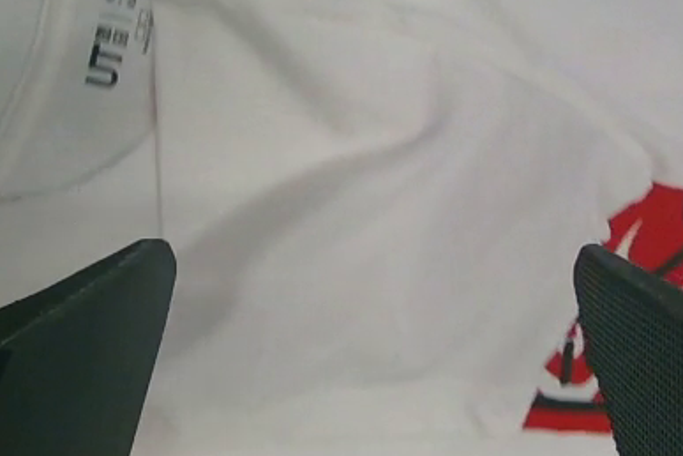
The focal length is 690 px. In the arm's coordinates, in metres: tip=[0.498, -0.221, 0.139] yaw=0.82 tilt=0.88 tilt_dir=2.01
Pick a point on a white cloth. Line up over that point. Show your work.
White cloth: at (420, 87)
Where the gripper would land: (234, 197)
Gap right in the picture: about 0.079 m
Gap up in the picture: about 0.045 m
Picture right, in the arm's axes = (cos(yaw), sin(yaw)) = (cos(0.82), sin(0.82)) = (0.682, 0.731)
Picture up, in the arm's axes = (-sin(yaw), cos(yaw)) = (-0.731, 0.682)
Move = gap right * picture right + gap up * picture up = 0.079 * (0.682, 0.731) + 0.045 * (-0.731, 0.682) = (0.021, 0.088) m
New position = tip + move = (0.498, -0.221) + (0.021, 0.088) = (0.519, -0.133) m
Distance to move = sqrt(0.021^2 + 0.088^2) = 0.090 m
Lined up already (within 0.02 m)? 0.090 >= 0.02, so no
